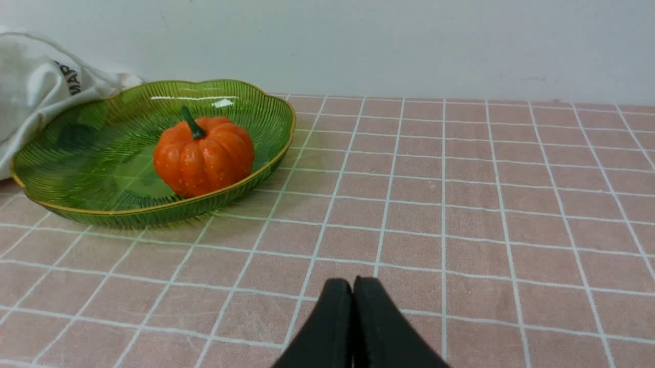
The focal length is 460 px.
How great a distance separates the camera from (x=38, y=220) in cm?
39.3

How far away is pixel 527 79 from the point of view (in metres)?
0.550

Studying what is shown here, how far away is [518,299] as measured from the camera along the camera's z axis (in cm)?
31.3

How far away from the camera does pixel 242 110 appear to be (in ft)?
1.660

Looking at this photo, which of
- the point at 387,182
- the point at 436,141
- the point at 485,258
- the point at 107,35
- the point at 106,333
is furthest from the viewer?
the point at 107,35

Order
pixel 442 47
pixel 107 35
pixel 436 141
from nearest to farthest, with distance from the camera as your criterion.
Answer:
pixel 436 141
pixel 442 47
pixel 107 35

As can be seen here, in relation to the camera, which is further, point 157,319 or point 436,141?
point 436,141

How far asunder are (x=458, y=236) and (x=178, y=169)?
22.9 cm

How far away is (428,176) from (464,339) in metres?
0.182

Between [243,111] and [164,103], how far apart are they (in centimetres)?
9.2

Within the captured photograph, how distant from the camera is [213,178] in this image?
376mm

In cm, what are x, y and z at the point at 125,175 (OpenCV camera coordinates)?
(-19.9, -1.6, 43.7)

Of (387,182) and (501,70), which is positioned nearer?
(387,182)

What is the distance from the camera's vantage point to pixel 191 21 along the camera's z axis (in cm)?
56.3

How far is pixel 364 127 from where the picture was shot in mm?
518

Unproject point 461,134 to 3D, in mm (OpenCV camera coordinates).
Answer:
(133, -63, 500)

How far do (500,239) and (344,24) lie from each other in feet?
1.036

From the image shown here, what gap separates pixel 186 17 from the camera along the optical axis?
1.839 feet

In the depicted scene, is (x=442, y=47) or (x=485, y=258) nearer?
(x=485, y=258)

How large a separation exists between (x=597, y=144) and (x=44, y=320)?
1.659 ft

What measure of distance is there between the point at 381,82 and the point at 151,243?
0.341 m

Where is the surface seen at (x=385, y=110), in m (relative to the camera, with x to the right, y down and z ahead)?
(0.057, -0.097, 0.552)

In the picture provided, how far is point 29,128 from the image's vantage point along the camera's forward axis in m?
0.423
